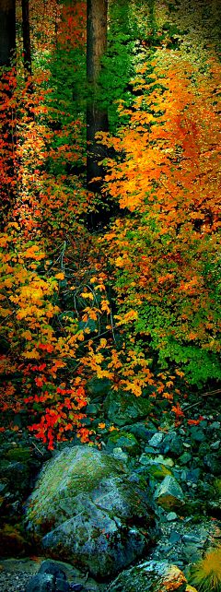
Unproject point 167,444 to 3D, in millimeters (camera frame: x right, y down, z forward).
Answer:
(724, 1901, 5066)

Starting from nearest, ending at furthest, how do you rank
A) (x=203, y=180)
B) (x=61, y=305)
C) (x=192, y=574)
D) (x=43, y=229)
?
(x=192, y=574) < (x=203, y=180) < (x=61, y=305) < (x=43, y=229)

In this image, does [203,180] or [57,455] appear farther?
[203,180]

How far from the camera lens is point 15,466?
4309 mm

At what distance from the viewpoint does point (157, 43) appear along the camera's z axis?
12250mm

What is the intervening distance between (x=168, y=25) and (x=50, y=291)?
1079cm

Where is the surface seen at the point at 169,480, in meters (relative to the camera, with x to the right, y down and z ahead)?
(0.64, 1.98, 4.25)

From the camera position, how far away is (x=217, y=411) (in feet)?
19.3

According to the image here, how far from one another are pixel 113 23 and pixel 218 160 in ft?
31.3

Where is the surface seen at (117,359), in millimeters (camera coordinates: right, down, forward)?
(106, 971, 6102)

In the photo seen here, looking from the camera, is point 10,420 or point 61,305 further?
point 61,305

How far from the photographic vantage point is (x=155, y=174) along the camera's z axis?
5.59 metres

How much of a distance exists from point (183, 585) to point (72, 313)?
4470 millimetres

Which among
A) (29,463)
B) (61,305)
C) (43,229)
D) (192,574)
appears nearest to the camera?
(192,574)

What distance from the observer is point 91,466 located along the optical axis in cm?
401

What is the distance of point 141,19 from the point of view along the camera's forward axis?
12.0 meters

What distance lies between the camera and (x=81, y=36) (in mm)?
12805

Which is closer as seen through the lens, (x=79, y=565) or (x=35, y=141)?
(x=79, y=565)

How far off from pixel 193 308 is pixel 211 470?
1.99 m

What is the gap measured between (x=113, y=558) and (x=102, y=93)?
992cm

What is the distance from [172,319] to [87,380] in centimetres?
161

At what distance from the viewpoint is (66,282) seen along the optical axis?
26.1ft

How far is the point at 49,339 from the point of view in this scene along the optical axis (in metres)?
4.98
